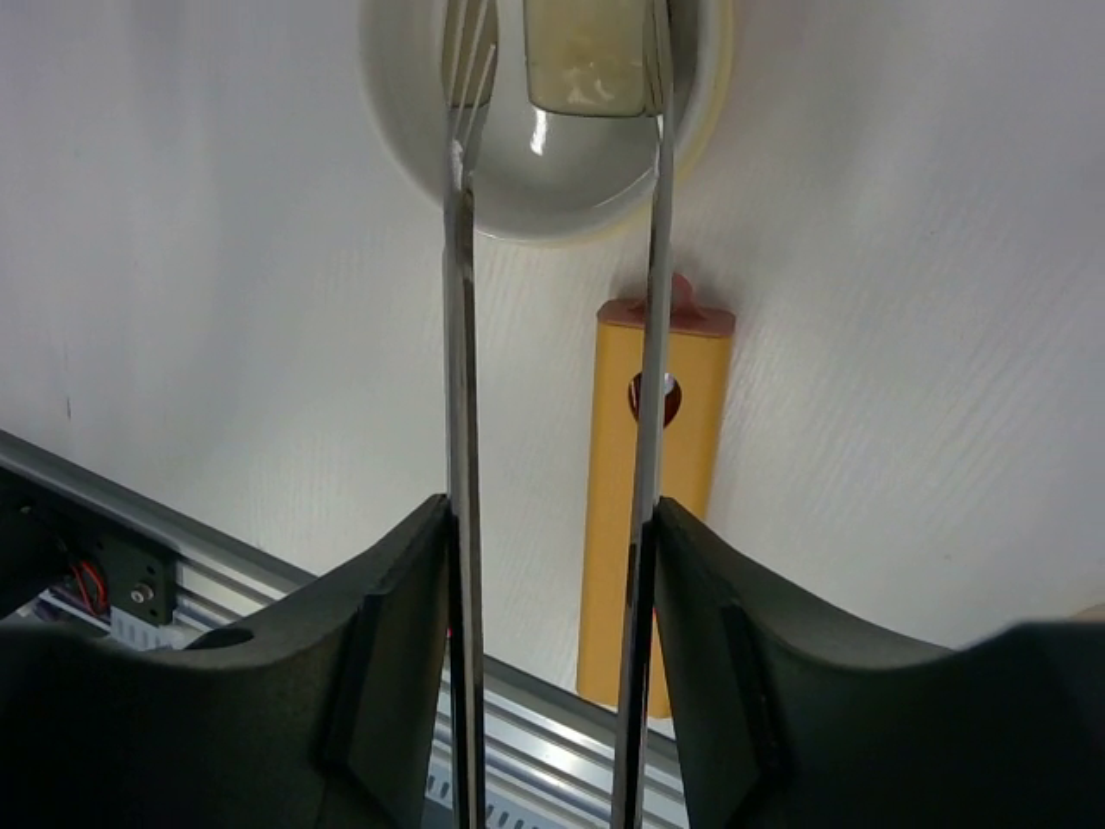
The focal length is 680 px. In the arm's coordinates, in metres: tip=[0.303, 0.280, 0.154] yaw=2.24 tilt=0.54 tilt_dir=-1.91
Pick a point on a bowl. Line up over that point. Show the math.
Bowl: pixel (558, 177)
Going straight down, the gripper lands at: (651, 352)
Offset right in the picture ≈ -0.042 m
Offset up in the picture ≈ 0.059 m
Picture right, in the arm's axes = (cos(yaw), sin(yaw)) = (cos(2.24), sin(2.24)) = (-0.620, 0.784)
Picture up, in the arm's axes = (-sin(yaw), cos(yaw)) = (-0.784, -0.620)
Move = offset right * picture right + offset up * picture up = -0.042 * (-0.620, 0.784) + 0.059 * (-0.784, -0.620) = (-0.020, -0.070) m
New position = tip + move = (0.303, 0.280) + (-0.020, -0.070) = (0.283, 0.210) m
Length of the move = sqrt((-0.020)^2 + (-0.070)^2) = 0.073 m
Lined up to begin with (within 0.02 m)? 0.073 >= 0.02, so no
